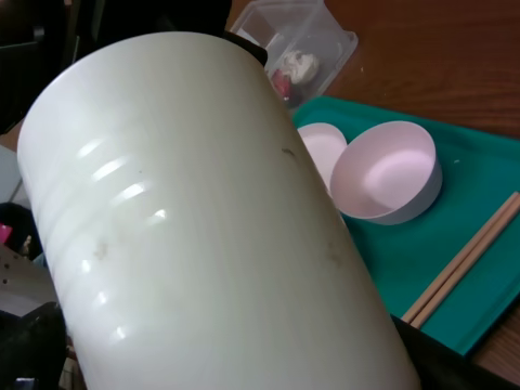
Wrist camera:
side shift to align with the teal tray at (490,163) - Right by 0.27 m.
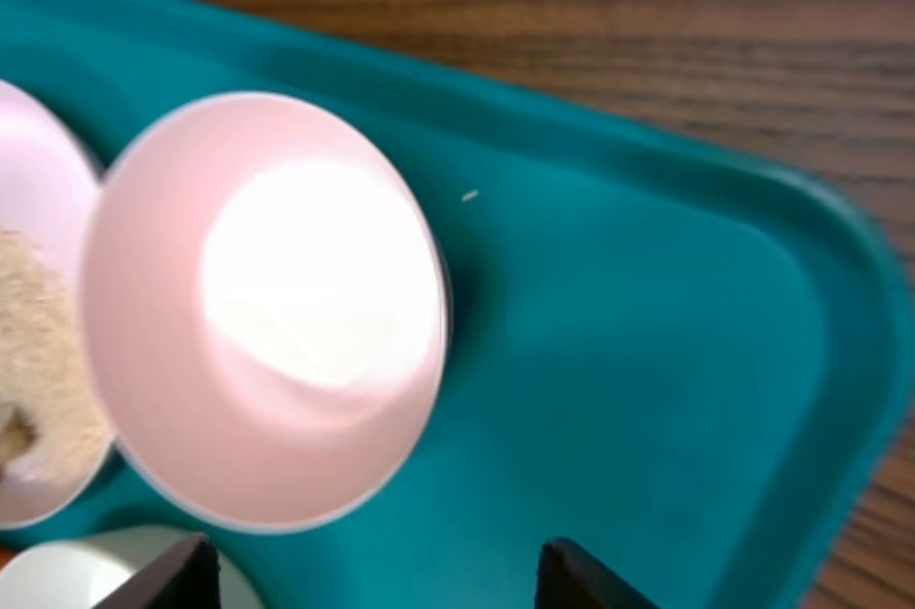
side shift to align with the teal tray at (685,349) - Right by 0.08 m.
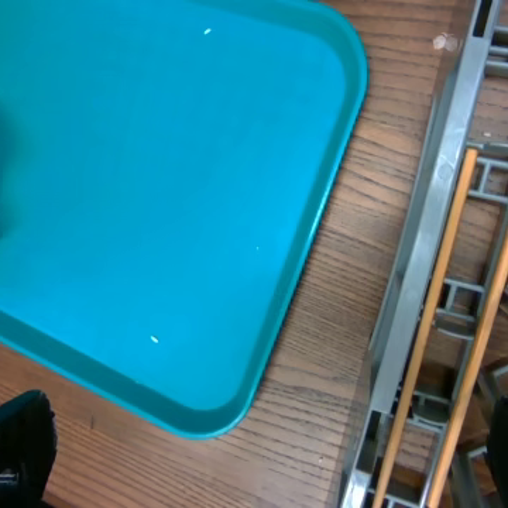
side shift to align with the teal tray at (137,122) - Left by 0.10 m.
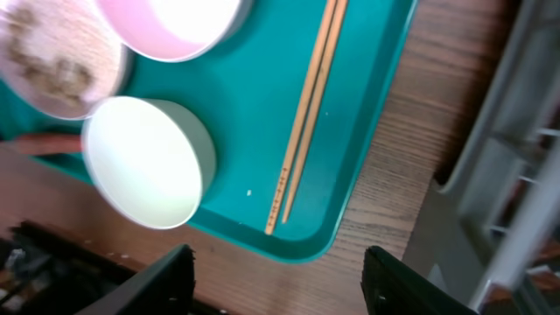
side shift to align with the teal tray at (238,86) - Left by 0.03 m.
